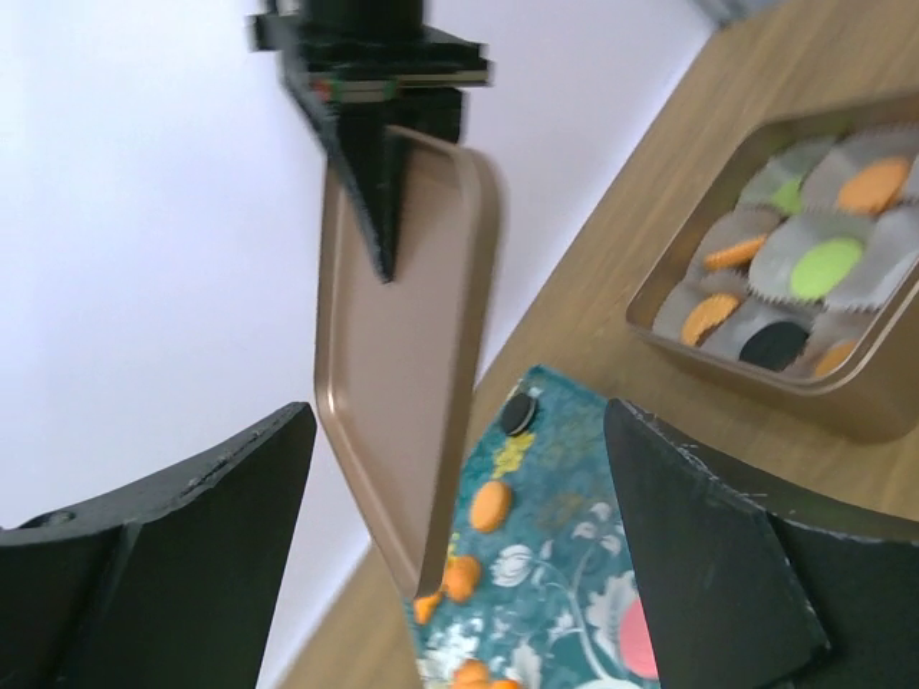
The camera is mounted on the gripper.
Moving the orange cookie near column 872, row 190 over to the lid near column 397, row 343 requires a horizontal shift in the frame to the left.
Vertical direction in the photo, the lid to the orange cookie: up.
